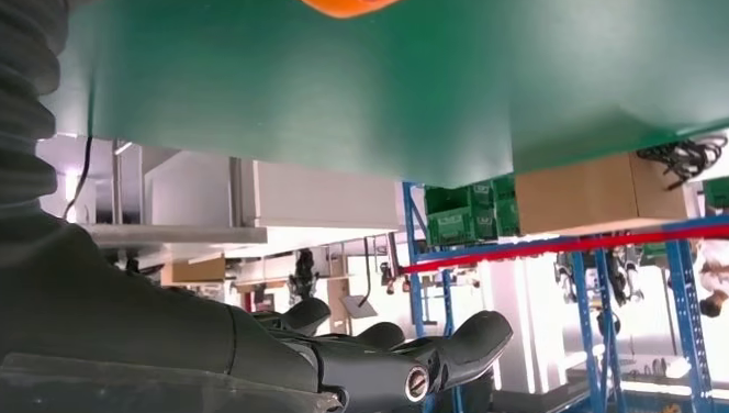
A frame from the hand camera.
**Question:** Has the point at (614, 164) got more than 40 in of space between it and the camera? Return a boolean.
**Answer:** false

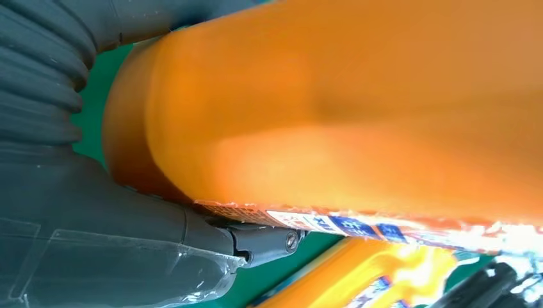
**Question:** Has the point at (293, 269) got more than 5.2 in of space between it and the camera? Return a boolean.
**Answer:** true

